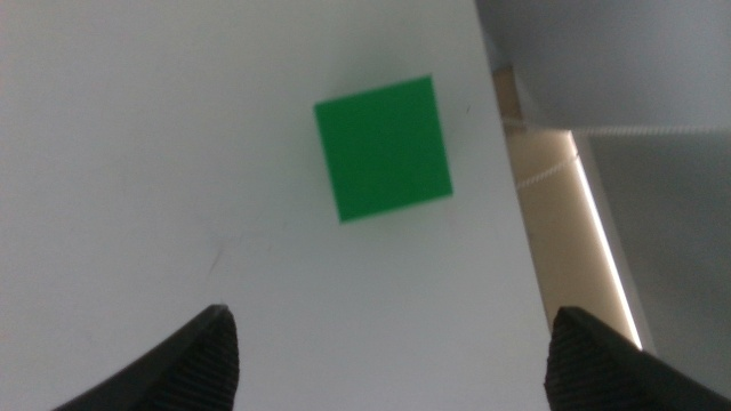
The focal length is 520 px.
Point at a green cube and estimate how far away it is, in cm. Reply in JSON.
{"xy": [379, 123], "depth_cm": 20.4}
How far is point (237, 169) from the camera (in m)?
0.259
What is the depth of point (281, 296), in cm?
27.1
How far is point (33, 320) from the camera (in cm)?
26.6
